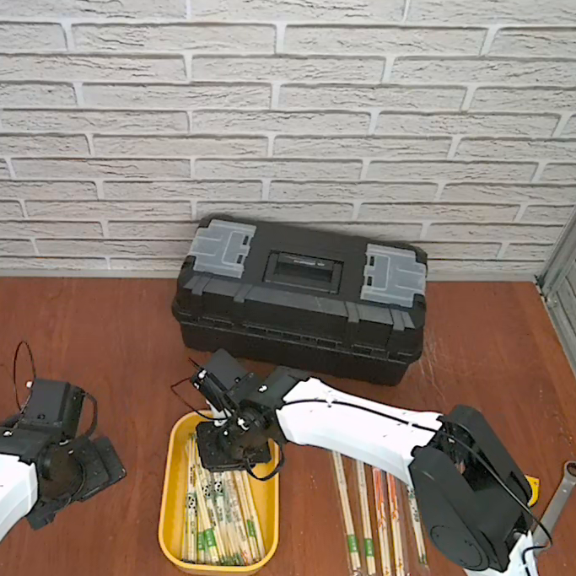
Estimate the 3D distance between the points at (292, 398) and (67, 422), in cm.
26.2
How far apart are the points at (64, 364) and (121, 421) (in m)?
0.16
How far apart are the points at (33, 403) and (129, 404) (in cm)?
35.7
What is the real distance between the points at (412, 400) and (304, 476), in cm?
24.8
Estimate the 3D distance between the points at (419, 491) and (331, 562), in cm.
38.8
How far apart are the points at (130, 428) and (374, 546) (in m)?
0.43
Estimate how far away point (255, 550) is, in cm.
86.8
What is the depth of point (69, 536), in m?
0.90
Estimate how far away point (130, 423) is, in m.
1.02
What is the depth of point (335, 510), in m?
0.93
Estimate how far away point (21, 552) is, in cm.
88.2
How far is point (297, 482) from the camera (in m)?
0.96
